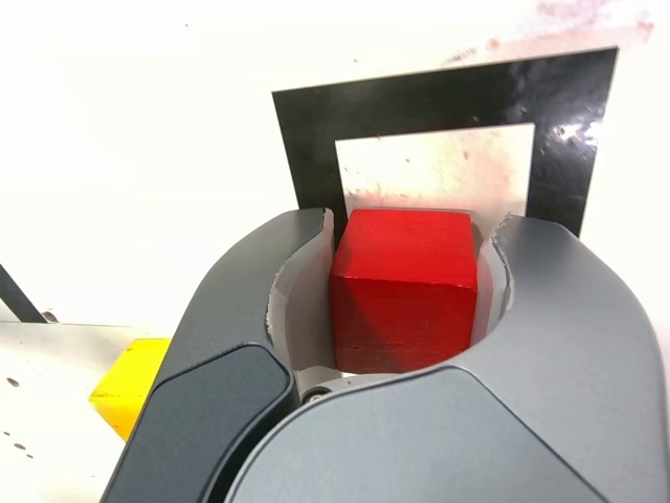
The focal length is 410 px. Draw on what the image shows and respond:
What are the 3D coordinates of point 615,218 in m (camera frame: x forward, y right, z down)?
(0.133, 0.093, -0.011)

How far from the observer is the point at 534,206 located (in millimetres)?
136

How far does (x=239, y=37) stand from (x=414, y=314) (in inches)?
3.82

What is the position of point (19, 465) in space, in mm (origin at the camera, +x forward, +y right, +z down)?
(388, -299, 205)

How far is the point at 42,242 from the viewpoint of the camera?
19.5 cm

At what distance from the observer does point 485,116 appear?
12.2cm

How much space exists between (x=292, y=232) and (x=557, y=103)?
84mm

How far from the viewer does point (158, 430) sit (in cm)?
6.4

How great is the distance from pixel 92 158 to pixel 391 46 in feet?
0.399

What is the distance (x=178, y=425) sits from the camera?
0.209 ft

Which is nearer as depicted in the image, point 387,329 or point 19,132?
point 387,329

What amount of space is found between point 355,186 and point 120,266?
0.406 ft

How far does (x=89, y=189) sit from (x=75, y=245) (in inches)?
1.47

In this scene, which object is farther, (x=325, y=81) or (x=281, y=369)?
(x=325, y=81)

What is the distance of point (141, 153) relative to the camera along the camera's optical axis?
0.154m

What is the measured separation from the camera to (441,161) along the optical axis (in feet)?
0.437

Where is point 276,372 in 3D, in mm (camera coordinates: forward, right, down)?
(69, -9, 20)

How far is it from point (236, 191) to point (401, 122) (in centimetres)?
6.7

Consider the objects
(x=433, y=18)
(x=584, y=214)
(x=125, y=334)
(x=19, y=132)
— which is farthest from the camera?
(x=125, y=334)

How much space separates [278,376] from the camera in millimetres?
69

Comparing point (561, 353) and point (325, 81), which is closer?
point (561, 353)

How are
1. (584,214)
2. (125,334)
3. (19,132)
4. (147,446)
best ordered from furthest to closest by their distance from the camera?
(125,334) → (19,132) → (584,214) → (147,446)

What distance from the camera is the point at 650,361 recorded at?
0.062 m
